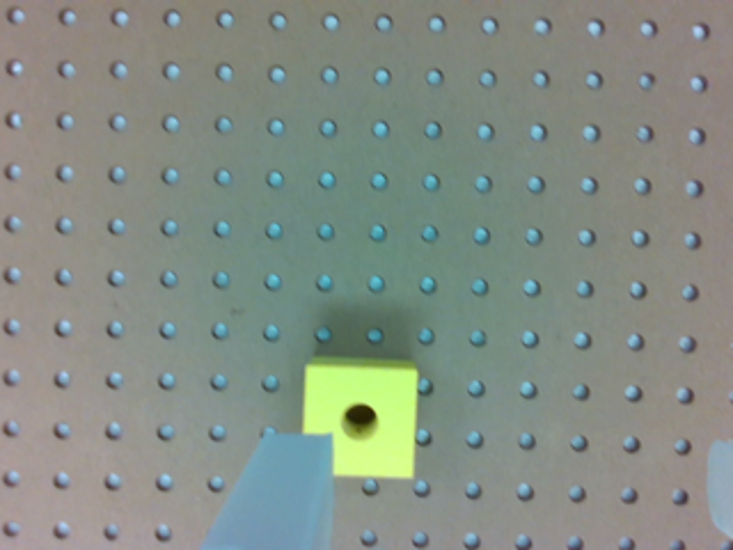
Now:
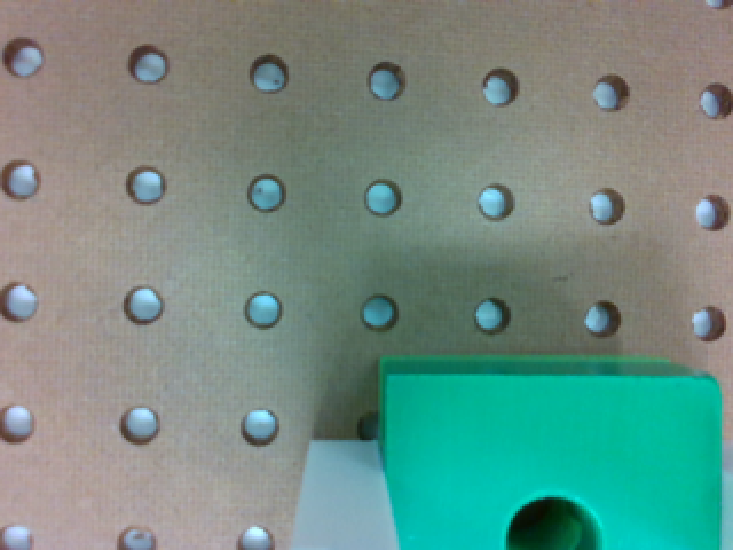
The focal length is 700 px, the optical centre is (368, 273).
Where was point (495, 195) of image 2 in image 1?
out of view
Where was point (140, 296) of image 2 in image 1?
out of view
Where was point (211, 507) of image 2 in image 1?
out of view
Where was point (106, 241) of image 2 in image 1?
out of view
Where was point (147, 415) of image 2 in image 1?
out of view
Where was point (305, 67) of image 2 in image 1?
[698, 496]
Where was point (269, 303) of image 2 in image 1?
out of view
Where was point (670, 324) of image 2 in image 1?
out of view
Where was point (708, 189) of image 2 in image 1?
out of view
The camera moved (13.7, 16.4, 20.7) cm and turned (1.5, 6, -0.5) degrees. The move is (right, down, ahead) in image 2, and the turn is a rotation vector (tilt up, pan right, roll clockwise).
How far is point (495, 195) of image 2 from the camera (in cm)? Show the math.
In image 1: out of view, so can't triangulate
Depth by eye ≈ 15.9 cm
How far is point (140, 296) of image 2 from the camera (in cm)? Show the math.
In image 1: out of view, so can't triangulate
Depth by eye ≈ 15.1 cm
